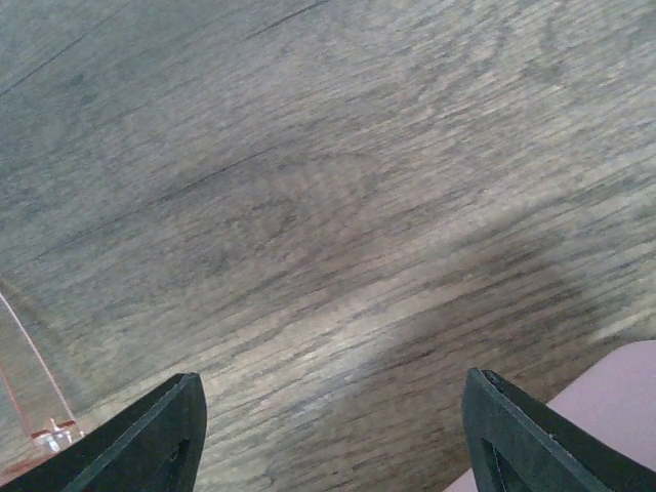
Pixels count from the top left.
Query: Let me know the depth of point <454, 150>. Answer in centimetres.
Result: 14.9 centimetres
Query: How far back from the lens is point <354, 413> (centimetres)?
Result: 15.6 centimetres
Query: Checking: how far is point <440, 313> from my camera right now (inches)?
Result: 5.9 inches
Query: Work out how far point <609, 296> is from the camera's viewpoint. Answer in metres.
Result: 0.143 metres
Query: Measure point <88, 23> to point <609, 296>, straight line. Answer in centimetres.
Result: 23.2 centimetres
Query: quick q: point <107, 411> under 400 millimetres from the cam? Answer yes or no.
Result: yes
